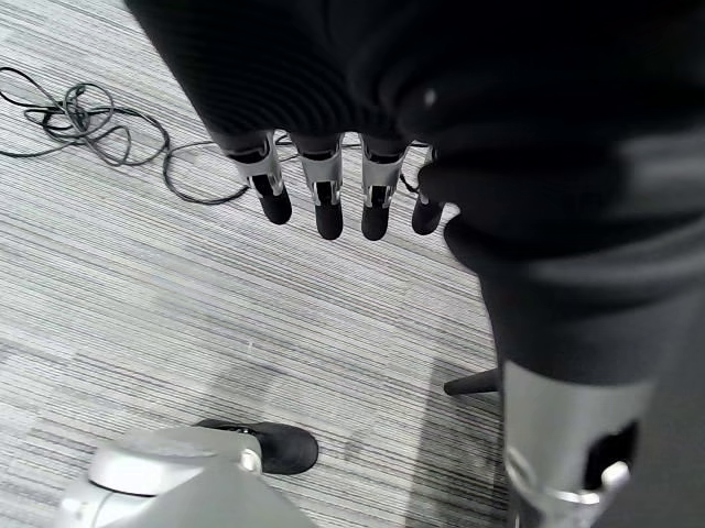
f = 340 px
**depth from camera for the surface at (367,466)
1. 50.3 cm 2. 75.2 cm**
1.

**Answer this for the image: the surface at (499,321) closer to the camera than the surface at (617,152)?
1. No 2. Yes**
1.

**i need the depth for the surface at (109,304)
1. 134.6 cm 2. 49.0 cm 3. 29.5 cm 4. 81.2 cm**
2.

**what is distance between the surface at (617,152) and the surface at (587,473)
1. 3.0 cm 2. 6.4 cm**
2.

